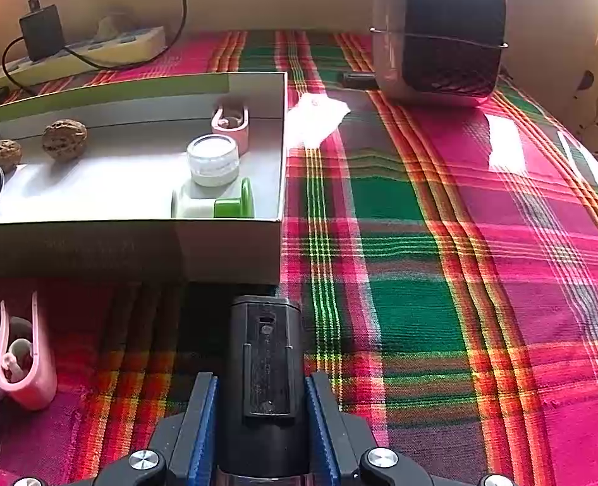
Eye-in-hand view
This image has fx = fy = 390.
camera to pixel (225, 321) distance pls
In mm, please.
144
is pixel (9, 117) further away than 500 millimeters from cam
No
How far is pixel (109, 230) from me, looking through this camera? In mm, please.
134
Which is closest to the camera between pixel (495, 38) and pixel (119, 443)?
pixel (119, 443)
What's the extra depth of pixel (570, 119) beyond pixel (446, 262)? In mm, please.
375
